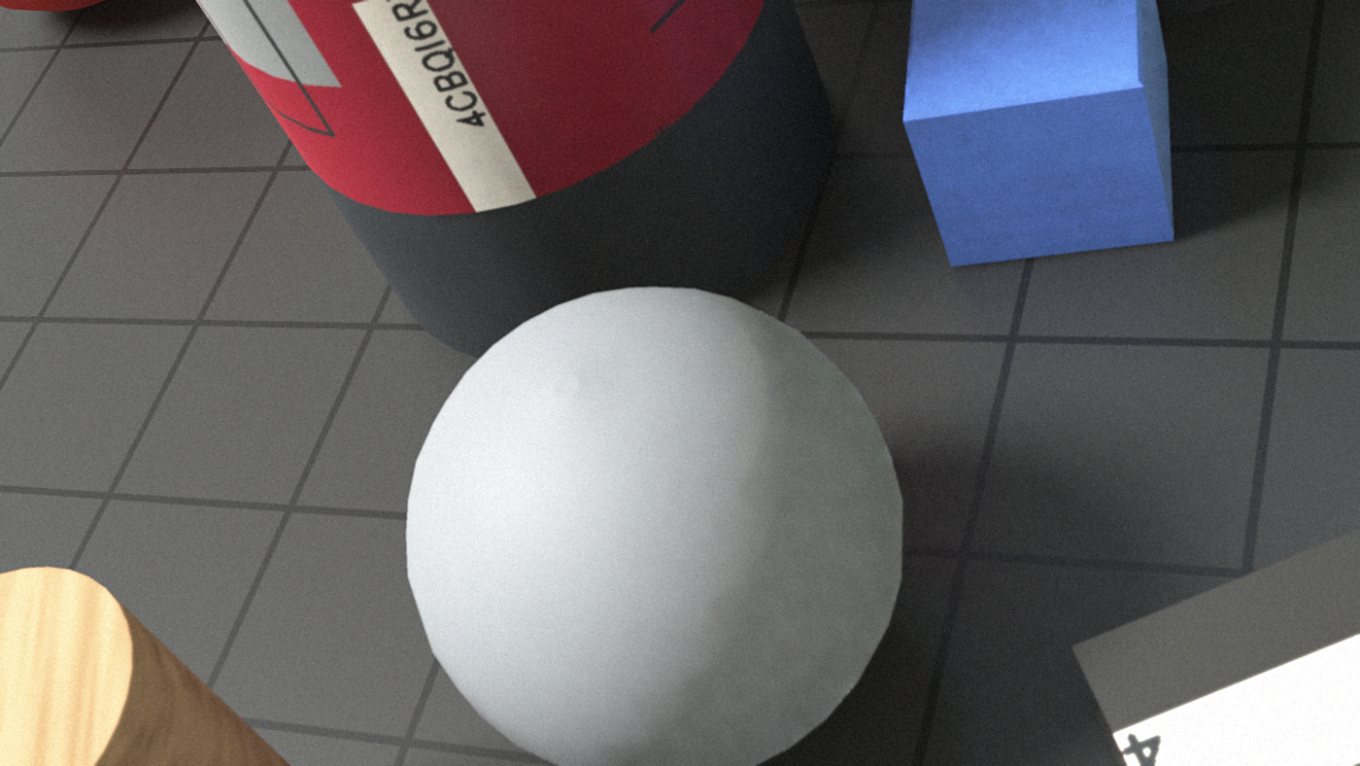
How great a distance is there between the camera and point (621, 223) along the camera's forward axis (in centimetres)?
30.4

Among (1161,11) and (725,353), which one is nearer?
(725,353)

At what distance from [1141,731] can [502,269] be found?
0.425 feet

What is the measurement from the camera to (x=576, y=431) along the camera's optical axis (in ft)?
0.75

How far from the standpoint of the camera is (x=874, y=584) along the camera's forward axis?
0.24m

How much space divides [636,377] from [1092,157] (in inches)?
3.74

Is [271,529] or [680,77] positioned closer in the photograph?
[680,77]

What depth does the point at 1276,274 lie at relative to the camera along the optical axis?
291mm

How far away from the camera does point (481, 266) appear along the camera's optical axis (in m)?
0.31

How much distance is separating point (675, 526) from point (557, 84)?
85 millimetres

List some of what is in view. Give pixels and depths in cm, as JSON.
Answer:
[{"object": "block", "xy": [1040, 124], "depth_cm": 28.4}]

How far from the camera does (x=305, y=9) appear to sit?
0.27 m

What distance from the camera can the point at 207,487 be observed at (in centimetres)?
33.9

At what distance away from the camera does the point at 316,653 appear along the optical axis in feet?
1.01

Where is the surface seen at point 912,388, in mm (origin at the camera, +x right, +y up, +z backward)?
(37, -1, -301)

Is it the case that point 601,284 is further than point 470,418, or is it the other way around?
point 601,284

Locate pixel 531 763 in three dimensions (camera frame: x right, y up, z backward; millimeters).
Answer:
(-22, -56, -281)

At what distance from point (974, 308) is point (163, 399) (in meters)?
0.15
